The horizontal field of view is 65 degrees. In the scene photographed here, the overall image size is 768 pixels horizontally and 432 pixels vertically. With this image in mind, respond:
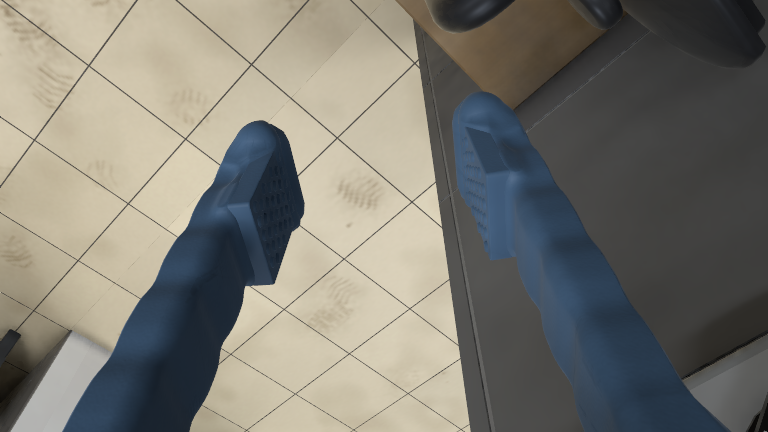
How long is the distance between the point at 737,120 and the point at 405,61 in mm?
1158

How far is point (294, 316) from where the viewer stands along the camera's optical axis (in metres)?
1.89

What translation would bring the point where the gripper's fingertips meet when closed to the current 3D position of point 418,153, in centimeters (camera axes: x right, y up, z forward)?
(9.3, 14.7, 139.5)

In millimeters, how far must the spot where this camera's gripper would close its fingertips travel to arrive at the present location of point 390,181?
1443

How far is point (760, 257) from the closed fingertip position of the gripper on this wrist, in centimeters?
19.9

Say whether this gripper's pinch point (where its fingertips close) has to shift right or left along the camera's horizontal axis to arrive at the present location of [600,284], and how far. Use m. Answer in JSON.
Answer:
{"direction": "right", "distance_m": 0.040}

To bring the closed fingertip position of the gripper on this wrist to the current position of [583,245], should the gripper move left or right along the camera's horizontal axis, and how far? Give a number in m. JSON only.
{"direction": "right", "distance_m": 0.040}

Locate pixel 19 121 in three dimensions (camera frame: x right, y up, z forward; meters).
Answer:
(-0.925, 0.240, 1.523)

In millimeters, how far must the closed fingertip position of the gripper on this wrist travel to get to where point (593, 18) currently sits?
91

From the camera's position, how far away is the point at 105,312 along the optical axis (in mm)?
1878

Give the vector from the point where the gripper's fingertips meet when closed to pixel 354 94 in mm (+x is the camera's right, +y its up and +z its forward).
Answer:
(-70, 284, 1305)

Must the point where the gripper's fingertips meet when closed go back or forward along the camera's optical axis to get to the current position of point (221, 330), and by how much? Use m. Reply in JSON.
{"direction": "back", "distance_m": 0.044}

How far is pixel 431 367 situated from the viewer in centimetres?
201.1

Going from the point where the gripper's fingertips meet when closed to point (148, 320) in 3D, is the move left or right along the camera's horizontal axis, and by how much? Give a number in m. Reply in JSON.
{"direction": "left", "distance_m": 0.041}

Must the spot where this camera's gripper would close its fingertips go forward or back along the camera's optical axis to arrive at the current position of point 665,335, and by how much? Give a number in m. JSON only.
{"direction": "forward", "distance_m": 0.106}

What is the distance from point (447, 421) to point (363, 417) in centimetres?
30.3

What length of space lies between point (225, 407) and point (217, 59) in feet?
4.16

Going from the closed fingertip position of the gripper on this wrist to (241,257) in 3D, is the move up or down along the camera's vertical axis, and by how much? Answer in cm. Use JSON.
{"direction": "down", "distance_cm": 2.6}

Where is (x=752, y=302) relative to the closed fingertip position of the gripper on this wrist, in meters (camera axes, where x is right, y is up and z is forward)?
(0.162, -0.054, 0.084)

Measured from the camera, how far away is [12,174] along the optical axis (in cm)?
160.7
